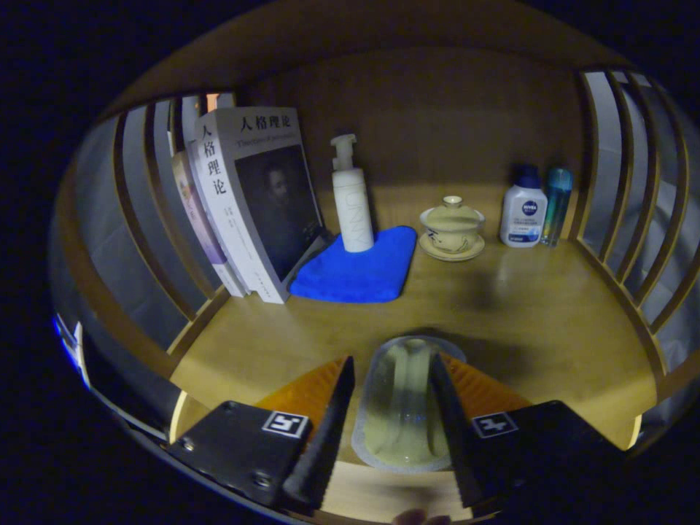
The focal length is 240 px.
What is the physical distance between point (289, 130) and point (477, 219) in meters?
0.283

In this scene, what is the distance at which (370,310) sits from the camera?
0.787 ft

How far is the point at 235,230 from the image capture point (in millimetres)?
233

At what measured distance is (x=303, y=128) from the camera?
0.290 meters

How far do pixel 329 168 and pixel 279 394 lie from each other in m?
0.323

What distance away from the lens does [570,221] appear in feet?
0.770

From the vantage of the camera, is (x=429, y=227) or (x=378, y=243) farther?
(x=378, y=243)

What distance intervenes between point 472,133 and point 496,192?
10.3 cm

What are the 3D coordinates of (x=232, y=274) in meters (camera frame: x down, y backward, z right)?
(0.018, -0.291, -0.163)

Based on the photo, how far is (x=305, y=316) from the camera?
9.97 inches

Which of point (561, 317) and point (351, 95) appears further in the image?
point (351, 95)

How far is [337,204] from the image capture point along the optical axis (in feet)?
1.003

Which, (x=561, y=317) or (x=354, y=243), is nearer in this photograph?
(x=561, y=317)

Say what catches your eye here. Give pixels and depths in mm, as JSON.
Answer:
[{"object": "wooden countertop", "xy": [546, 321], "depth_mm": 161}, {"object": "white pump bottle", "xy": [352, 197], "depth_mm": 294}, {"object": "saucer", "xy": [446, 257], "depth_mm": 269}, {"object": "white lotion bottle", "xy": [523, 207], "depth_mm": 233}, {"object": "teal bottle", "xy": [556, 203], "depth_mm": 218}, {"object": "folded blue cloth", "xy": [359, 270], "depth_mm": 273}]

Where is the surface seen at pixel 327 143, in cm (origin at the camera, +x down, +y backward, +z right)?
(-19.5, -29.8, -4.2)

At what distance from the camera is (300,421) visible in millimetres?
69

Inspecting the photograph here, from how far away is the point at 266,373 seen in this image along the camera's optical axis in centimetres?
19.0

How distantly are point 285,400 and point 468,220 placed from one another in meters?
0.266
